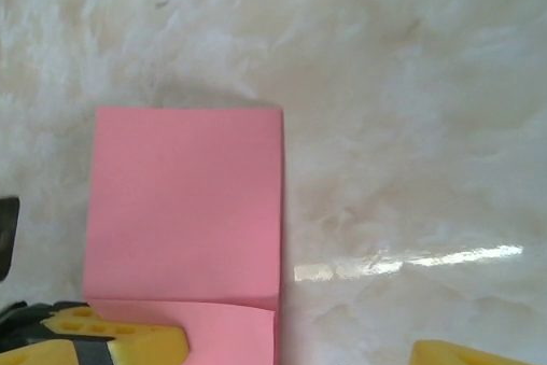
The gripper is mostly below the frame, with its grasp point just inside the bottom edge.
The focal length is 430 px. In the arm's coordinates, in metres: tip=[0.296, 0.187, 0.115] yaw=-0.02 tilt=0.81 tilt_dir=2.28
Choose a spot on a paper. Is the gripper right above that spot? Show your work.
Paper: pixel (188, 197)
Going straight down, the gripper lands at: (386, 306)
Offset right in the image ≈ -0.089 m
Offset up in the image ≈ 0.051 m
Image right, in the arm's axes = (cos(yaw), sin(yaw)) = (cos(-0.02), sin(-0.02)) = (1.000, -0.020)
Image up, in the arm's axes = (-sin(yaw), cos(yaw)) = (0.020, 1.000)
Move = offset right × image right + offset up × image up = -0.089 × (1.000, -0.020) + 0.051 × (0.020, 1.000) = (-0.088, 0.053) m
Goal = tip + move = (0.296, 0.187) + (-0.088, 0.053) = (0.208, 0.240) m
Length of the move = √((-0.088)² + 0.053²) = 0.103 m
Lined up (within 0.02 m)? 0.103 ≥ 0.02, so no
